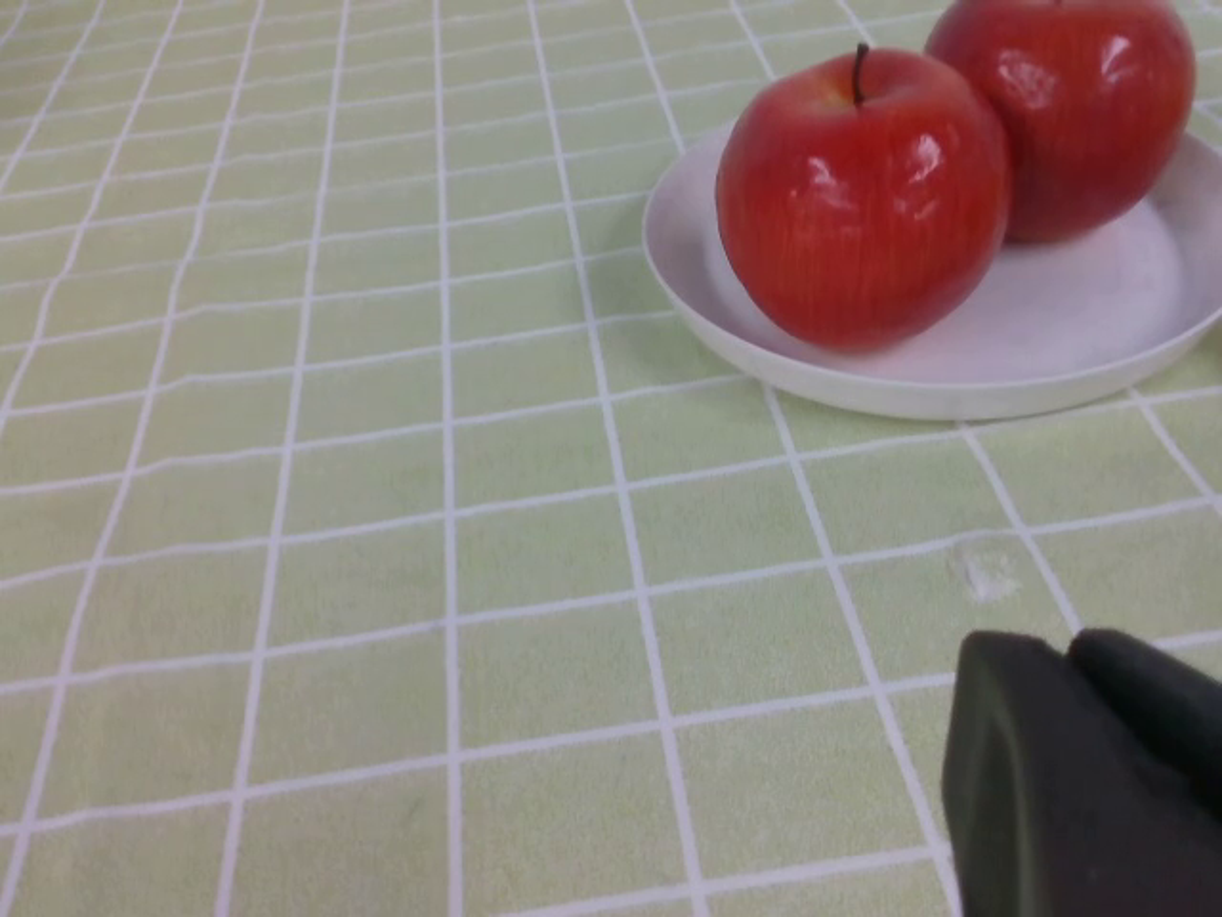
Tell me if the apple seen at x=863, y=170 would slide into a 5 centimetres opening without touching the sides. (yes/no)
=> no
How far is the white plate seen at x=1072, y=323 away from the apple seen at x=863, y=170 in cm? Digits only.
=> 9.6
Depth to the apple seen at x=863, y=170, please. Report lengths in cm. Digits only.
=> 29.9
